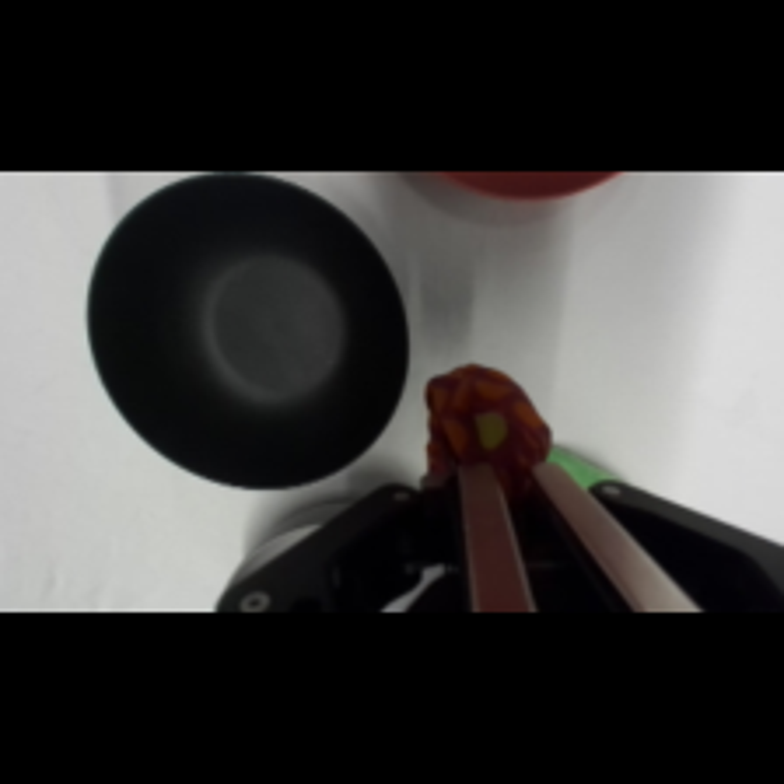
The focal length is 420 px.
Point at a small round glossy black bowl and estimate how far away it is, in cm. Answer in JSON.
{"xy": [239, 323], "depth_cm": 28.6}
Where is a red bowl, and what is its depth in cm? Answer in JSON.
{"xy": [498, 190], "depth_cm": 21.8}
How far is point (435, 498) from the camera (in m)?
0.113
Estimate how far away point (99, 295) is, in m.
0.227
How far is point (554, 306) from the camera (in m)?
0.282
